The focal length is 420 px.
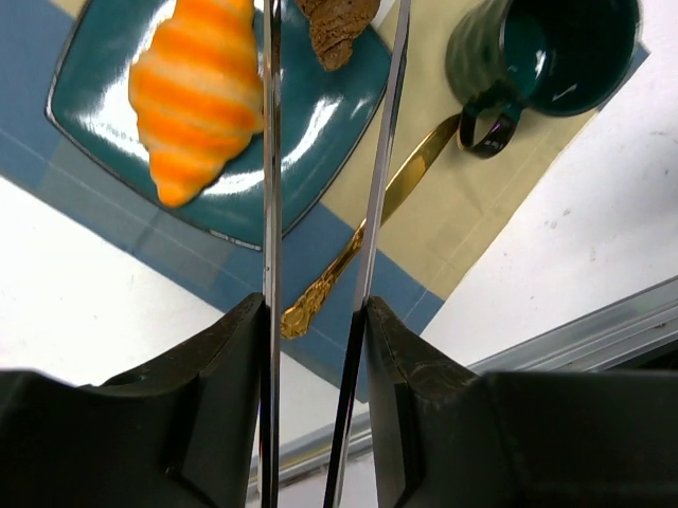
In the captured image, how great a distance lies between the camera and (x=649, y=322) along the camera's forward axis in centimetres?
41.3

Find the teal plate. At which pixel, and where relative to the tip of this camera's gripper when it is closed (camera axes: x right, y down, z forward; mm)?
[307,127], offset (-11, -109, 145)

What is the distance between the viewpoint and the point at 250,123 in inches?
10.17

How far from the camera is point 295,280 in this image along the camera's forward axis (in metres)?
0.337

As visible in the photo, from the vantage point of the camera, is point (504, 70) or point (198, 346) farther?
point (504, 70)

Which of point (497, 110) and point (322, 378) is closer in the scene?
point (497, 110)

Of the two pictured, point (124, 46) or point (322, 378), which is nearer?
point (124, 46)

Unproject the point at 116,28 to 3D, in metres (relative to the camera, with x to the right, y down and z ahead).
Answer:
(-0.133, -0.143, 0.255)

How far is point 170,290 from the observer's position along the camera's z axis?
0.324m

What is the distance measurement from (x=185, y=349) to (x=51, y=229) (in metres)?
0.269

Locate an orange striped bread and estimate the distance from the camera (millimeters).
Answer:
[198,95], 237 millimeters

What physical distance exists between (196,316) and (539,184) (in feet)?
1.006

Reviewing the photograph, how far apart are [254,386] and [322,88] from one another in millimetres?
227

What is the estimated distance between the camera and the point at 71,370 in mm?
329

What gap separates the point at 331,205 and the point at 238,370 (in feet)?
0.761

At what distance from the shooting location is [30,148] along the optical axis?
0.281m

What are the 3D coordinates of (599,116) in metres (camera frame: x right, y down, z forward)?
(0.225, -0.118, 0.344)

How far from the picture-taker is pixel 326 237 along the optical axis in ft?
1.089

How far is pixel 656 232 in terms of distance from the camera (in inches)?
15.18
